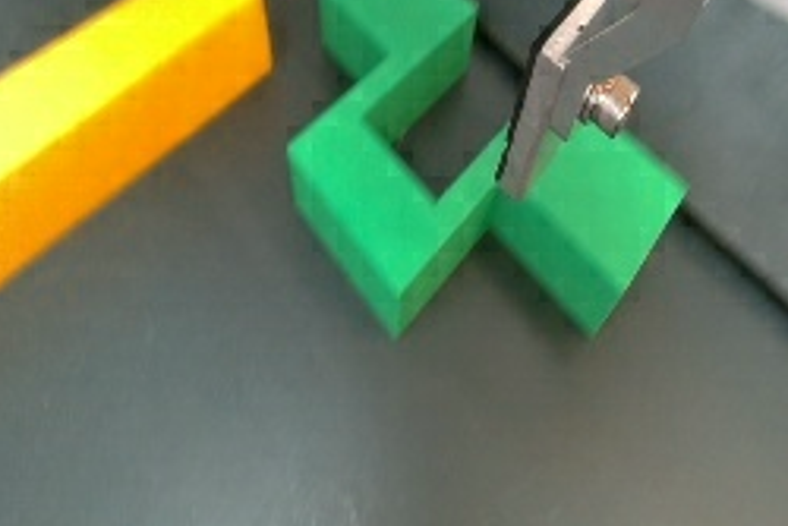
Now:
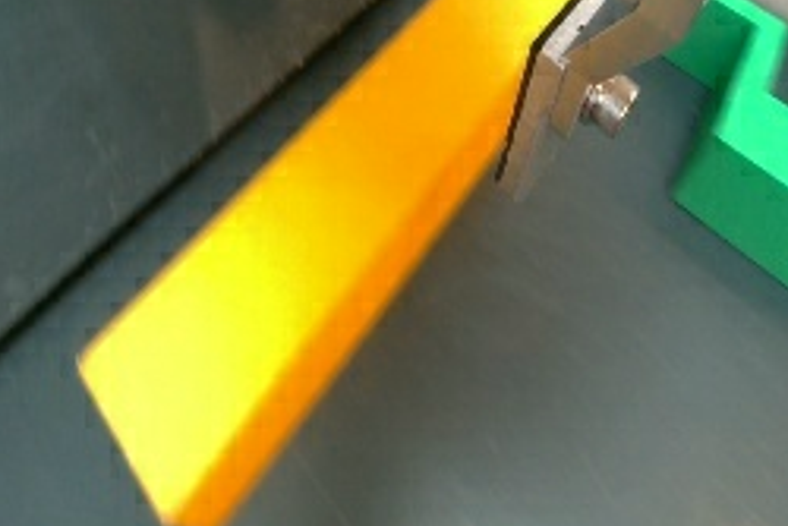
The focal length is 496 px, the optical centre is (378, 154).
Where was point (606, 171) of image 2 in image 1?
[252, 183]
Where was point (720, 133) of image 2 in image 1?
[294, 154]
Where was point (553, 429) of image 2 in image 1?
[103, 396]
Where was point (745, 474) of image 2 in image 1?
[252, 452]
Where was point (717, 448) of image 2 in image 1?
[237, 429]
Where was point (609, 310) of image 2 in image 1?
[198, 303]
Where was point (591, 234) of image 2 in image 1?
[212, 236]
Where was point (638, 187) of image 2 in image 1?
[275, 199]
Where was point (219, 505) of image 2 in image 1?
out of view
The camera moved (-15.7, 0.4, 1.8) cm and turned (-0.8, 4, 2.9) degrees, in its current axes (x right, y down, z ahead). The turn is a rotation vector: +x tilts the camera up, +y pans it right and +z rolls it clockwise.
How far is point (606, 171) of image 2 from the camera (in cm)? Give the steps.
Same point in image 1: (252, 183)
Lens distortion: small
Without the rotation = (252, 183) rotated by (0.8, -4, -2.9) degrees = (216, 184)
Parallax in x = 216 - 606 = -390 px
Pixels from centre = 216 - 378 = -162 px
Depth = (focal length · move right - pixels from centre · move ahead) / parallax = (496 · (-15.7) - (-162) · 1.8) / (-390) = (-7787.2 - (-291.6)) / (-390) = -7495.6 / (-390) = 19.2 cm
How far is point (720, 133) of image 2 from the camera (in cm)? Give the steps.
Same point in image 1: (294, 154)
Lens distortion: small
Without the rotation = (294, 154) rotated by (0.8, -4, -2.9) degrees = (258, 152)
Parallax in x = 258 - 720 = -462 px
Pixels from centre = 258 - 378 = -120 px
Depth = (focal length · move right - pixels from centre · move ahead) / parallax = (496 · (-15.7) - (-120) · 1.8) / (-462) = (-7787.2 - (-216)) / (-462) = -7571.2 / (-462) = 16.4 cm
